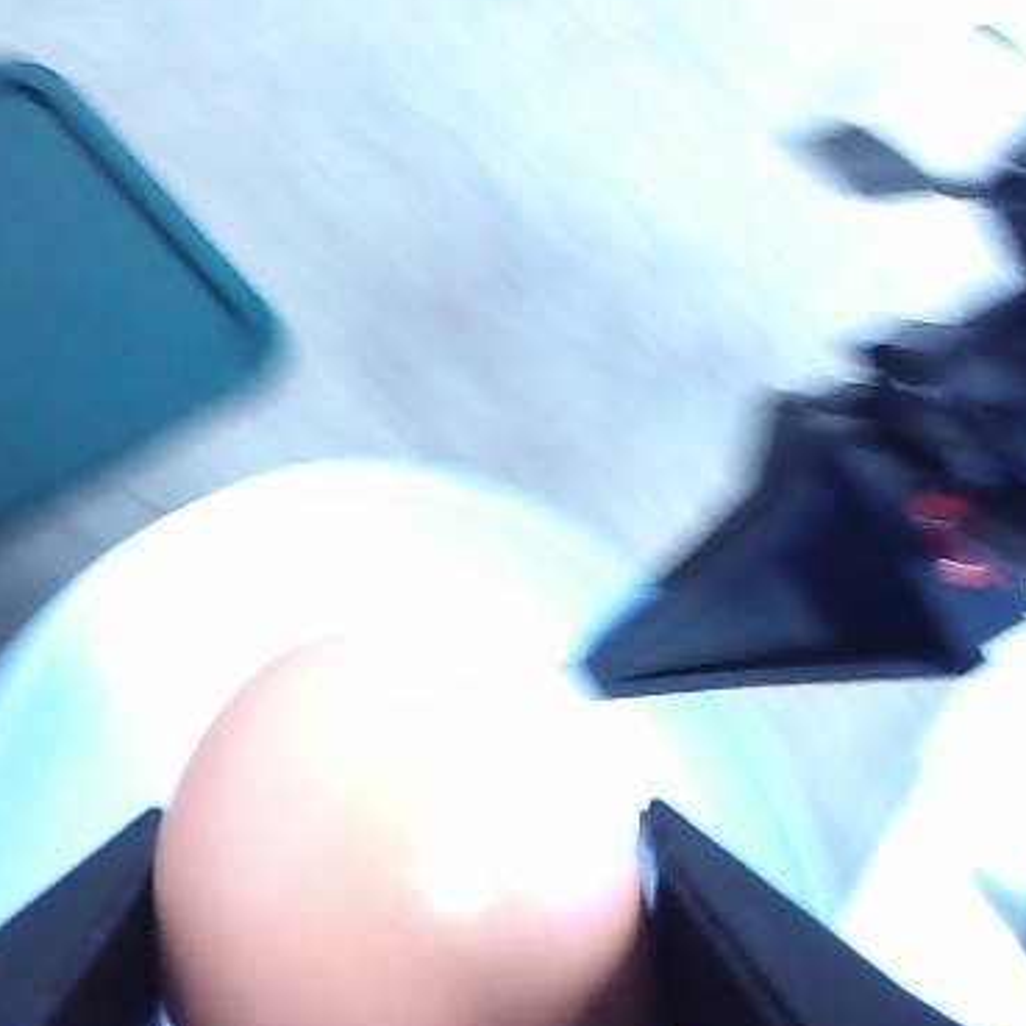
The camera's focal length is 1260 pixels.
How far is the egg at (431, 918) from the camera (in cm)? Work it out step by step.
Physical size ≈ 4.0 cm
Edge pixels: (159, 918), (640, 918)
Size in pixels = 640 - 159 = 481 px
Distance from the camera = focal length * physical size / size in pixels = 1260 * 4.0 / 481 = 10.5 cm
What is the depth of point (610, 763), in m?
0.11
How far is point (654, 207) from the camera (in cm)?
59.6
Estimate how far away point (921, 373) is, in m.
0.28
